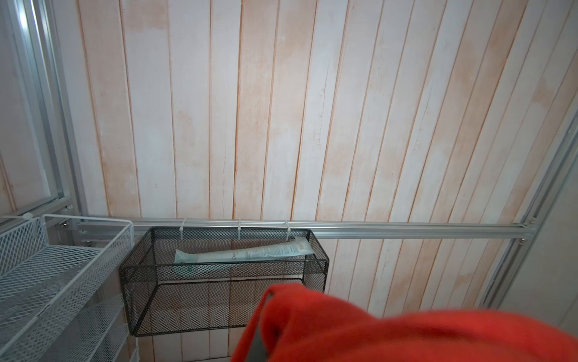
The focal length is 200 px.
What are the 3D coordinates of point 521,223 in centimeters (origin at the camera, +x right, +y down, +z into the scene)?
(75.8, 11.3, 64.3)

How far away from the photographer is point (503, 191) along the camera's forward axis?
59.5 centimetres

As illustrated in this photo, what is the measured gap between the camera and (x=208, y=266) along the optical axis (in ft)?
1.123

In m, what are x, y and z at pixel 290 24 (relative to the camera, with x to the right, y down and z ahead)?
(0.013, -0.284, 0.383)

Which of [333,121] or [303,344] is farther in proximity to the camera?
[333,121]

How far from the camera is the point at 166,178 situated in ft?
1.350

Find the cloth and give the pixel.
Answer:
(406,338)

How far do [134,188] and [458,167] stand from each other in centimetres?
78.7

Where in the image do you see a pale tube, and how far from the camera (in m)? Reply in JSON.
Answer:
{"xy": [244, 252], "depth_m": 0.379}

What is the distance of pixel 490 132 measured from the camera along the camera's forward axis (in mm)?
528

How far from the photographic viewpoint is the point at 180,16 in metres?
0.346

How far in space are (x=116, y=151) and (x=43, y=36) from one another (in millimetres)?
178

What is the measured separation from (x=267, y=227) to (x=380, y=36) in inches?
17.56

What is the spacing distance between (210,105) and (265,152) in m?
0.137

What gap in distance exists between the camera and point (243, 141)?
0.425m

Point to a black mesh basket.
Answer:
[218, 281]

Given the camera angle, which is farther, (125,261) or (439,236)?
(439,236)

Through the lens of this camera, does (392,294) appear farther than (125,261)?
Yes

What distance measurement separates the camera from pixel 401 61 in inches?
17.42

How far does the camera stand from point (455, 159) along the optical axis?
1.769 ft
